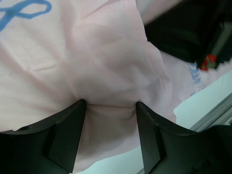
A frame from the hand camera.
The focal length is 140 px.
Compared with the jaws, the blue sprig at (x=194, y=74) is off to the right.
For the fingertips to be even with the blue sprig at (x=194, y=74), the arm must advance 3.8 inches.
